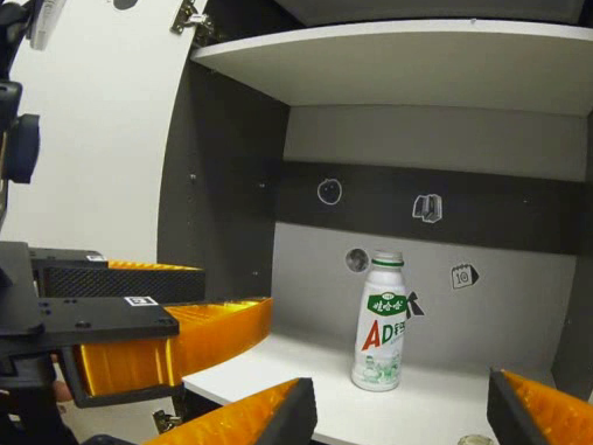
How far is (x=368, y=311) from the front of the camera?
0.409m

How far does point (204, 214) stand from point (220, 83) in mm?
202

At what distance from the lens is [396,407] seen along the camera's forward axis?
38.1 cm

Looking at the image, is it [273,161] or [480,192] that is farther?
[273,161]

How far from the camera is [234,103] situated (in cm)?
51.1

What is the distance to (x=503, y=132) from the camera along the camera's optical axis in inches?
17.64

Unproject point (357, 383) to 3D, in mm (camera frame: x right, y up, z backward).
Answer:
(67, -235, -433)

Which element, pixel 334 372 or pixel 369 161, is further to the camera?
pixel 369 161

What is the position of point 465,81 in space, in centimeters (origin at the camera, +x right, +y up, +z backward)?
(19.1, 19.2, -37.7)

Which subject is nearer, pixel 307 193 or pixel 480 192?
pixel 480 192

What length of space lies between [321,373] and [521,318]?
299 millimetres

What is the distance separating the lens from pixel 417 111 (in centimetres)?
51.3

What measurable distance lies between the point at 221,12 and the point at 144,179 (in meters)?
0.268

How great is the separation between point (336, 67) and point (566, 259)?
0.424m

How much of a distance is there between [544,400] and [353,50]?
14.92 inches

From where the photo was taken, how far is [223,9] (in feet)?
1.400

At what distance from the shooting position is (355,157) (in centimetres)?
56.5

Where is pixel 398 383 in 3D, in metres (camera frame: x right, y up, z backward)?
(0.121, -0.242, -0.433)

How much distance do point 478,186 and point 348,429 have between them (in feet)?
1.298

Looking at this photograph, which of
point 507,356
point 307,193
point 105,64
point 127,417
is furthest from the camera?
point 307,193

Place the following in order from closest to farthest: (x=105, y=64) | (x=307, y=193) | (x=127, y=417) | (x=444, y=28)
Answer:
(x=444, y=28) → (x=105, y=64) → (x=127, y=417) → (x=307, y=193)

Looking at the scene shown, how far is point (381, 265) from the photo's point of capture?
0.401 metres

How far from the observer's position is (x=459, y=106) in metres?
0.478
